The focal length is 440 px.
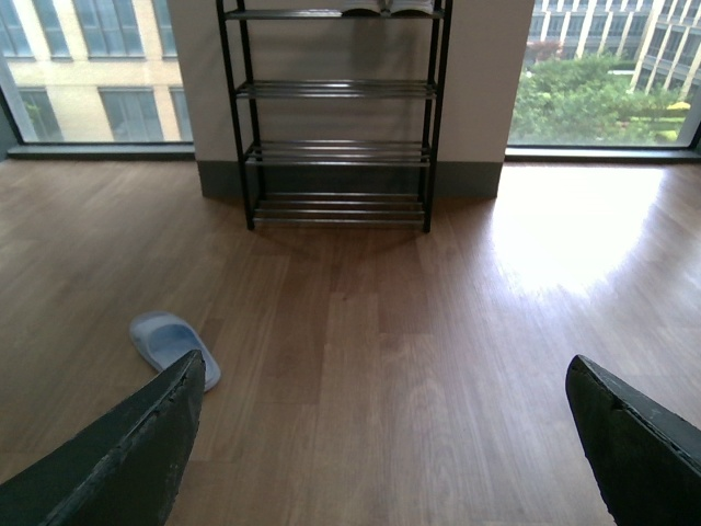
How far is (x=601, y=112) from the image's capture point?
5.261ft

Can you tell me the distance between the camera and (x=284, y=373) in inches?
29.58

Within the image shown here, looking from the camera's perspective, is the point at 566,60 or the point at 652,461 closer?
the point at 652,461

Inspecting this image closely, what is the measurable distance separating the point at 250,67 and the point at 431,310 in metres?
0.82

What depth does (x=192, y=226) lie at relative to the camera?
1.19 m

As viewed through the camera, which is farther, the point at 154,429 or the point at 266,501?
the point at 266,501

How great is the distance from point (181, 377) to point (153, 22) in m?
1.78

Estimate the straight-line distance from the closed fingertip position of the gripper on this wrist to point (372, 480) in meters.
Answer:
0.57

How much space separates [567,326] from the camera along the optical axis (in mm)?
852

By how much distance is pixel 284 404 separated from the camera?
2.290ft

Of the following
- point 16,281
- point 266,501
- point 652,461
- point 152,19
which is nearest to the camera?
point 652,461

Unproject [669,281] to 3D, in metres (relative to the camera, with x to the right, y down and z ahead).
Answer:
(0.721, 0.029, 0.977)

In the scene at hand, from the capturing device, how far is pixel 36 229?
1.17 m

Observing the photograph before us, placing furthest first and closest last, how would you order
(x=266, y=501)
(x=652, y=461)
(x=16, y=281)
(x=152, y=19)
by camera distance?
(x=152, y=19), (x=16, y=281), (x=266, y=501), (x=652, y=461)

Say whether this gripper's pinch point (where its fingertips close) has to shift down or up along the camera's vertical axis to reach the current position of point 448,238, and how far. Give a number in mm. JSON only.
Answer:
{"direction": "up", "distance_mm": 100}

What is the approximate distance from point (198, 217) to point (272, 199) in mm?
224

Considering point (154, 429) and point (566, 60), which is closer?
point (154, 429)

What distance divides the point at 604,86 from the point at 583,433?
1.83 metres

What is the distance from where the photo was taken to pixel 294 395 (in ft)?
2.34

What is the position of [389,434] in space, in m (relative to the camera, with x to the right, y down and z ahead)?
(0.058, 0.251, 0.657)

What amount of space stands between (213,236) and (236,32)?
537 mm

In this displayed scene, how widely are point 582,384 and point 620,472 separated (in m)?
0.02

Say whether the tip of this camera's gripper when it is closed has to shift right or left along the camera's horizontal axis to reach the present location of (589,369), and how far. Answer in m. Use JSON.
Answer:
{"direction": "right", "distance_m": 0.042}

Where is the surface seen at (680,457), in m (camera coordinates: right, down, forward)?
(0.052, 0.030, 0.069)

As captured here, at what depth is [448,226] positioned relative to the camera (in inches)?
47.18

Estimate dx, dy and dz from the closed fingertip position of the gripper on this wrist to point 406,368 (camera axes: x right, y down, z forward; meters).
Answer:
(0.090, 0.153, 0.661)

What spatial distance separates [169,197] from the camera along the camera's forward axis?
1.34 m
